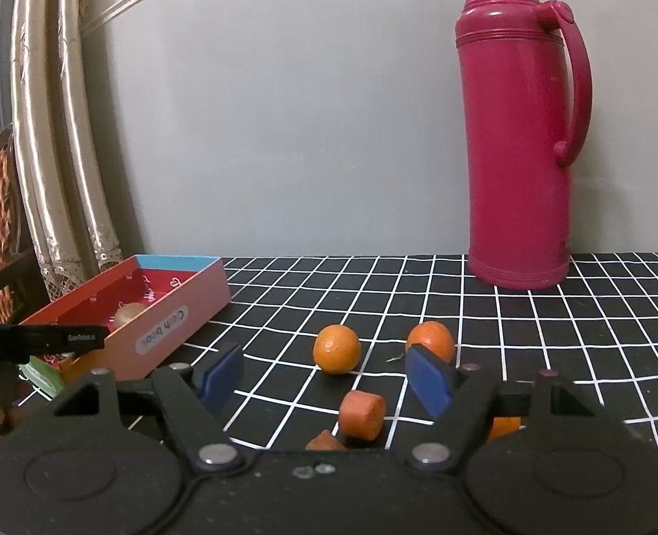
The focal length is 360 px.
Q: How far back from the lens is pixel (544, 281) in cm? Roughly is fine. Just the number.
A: 35
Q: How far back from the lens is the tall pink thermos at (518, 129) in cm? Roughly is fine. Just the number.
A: 31
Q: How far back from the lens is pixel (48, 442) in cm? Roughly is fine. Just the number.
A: 5
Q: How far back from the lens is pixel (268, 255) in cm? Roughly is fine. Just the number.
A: 61
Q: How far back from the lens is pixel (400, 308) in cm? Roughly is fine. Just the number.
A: 37
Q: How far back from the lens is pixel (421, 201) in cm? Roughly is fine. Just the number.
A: 49
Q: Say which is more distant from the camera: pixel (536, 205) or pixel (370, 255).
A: pixel (370, 255)
